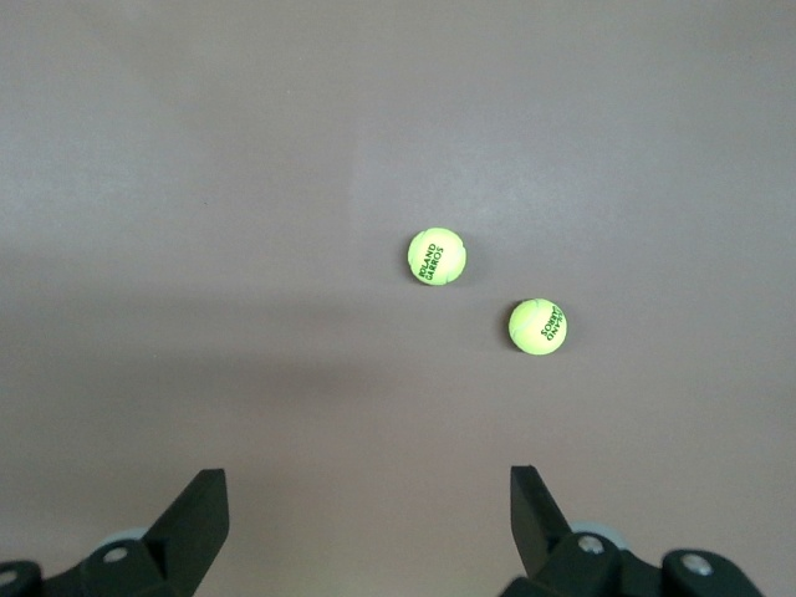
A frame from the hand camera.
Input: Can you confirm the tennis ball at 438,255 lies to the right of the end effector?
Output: yes
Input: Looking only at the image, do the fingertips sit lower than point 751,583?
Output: no
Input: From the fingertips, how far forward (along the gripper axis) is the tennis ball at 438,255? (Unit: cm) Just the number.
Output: 39.2
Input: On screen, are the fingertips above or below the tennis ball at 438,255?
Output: below
